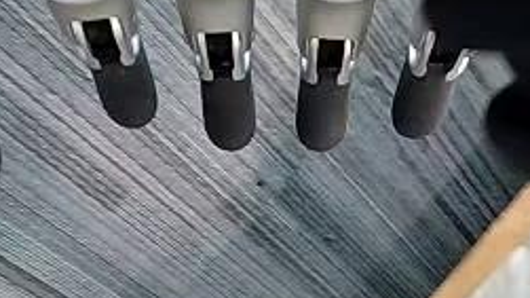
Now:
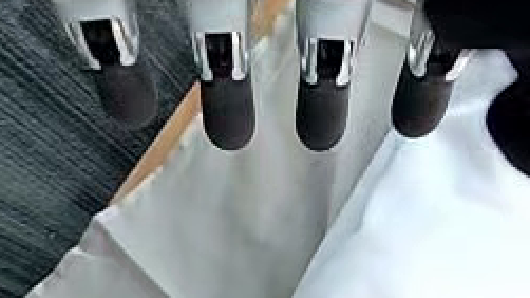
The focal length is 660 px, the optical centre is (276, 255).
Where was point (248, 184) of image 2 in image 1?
out of view
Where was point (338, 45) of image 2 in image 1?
on the gripper
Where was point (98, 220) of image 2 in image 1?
out of view
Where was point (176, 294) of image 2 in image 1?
out of view
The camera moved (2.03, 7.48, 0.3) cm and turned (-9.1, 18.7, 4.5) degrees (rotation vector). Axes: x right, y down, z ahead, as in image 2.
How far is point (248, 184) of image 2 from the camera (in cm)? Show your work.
Same point in image 1: out of view, so can't triangulate
Estimated depth ≈ 44.1 cm
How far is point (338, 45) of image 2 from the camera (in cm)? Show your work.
Same point in image 1: it moves with the camera, so can't triangulate
Estimated depth ≈ 13.8 cm
